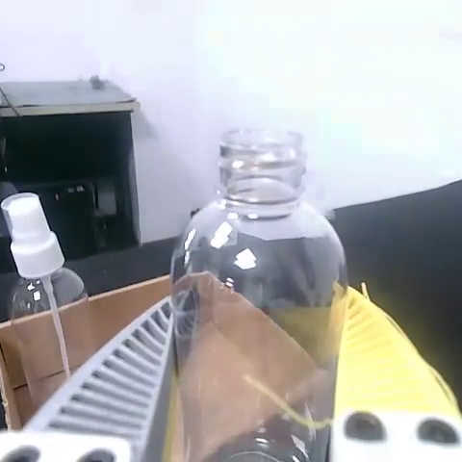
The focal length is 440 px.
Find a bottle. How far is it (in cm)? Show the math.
Location: (260, 267)
Opposite edges: (172, 295), (345, 295)
Size in pixels = 345 - 172 = 173 px
Real size ≈ 4.1 cm
Distance = focal length · real size / size in pixels = 440 · 4.1 / 173 = 10.4 cm
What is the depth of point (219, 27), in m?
1.377
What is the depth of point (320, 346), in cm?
10.1
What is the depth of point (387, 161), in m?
0.925
